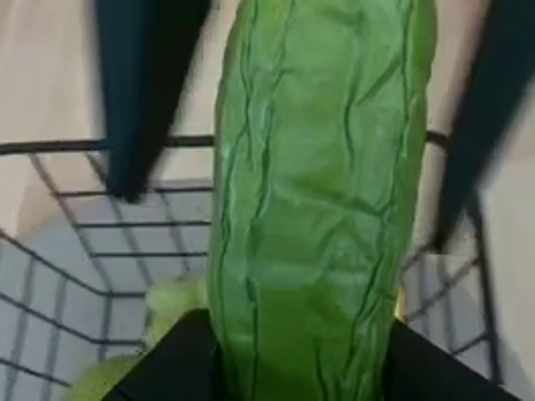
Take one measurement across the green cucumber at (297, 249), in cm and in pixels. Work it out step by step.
True size ≈ 2.5 cm
Endpoints: (211, 242), (401, 258)
Size in pixels = √((401 - 211)² + (258 - 242)²) = 191 px
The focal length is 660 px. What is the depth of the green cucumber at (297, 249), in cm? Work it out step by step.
Distance = focal length × true size / size in pixels = 660 × 2.5 / 191 = 8.6 cm
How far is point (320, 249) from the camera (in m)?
0.082
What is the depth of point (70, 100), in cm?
49.8
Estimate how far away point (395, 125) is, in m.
0.081
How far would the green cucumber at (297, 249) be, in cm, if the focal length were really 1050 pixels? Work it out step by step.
Distance = focal length × true size / size in pixels = 1050 × 2.5 / 191 = 13.7 cm
